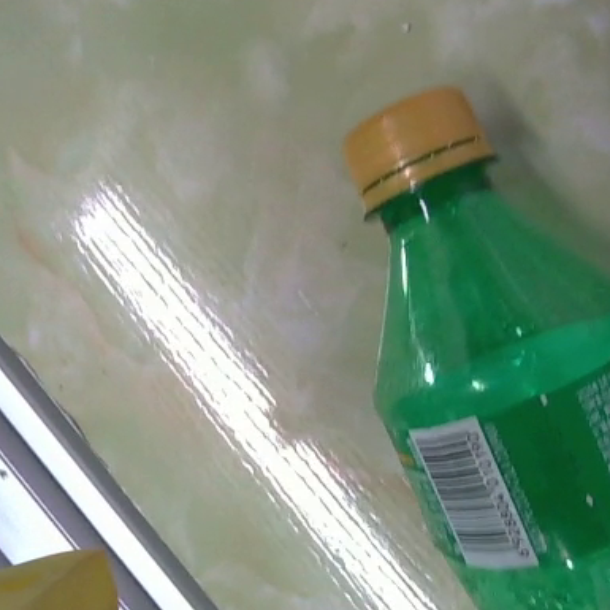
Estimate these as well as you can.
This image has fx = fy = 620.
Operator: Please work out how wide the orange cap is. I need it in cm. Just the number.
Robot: 1.7
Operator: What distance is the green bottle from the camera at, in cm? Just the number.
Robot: 11.4
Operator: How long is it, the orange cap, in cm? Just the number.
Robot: 2.9
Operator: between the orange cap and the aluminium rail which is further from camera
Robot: aluminium rail
